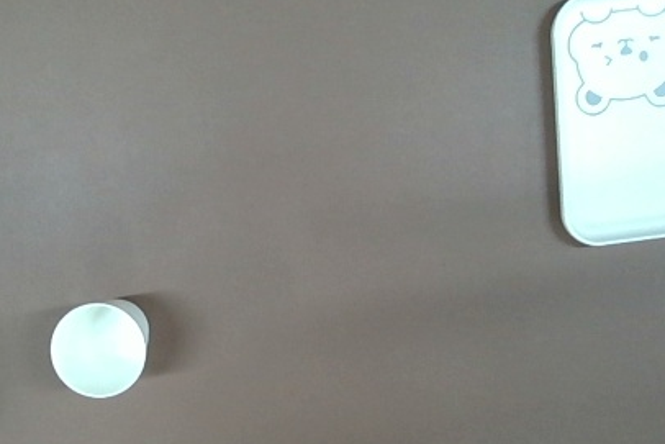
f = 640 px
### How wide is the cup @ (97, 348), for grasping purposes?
Approximately 7.6 centimeters

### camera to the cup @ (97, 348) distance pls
Approximately 50.9 centimeters

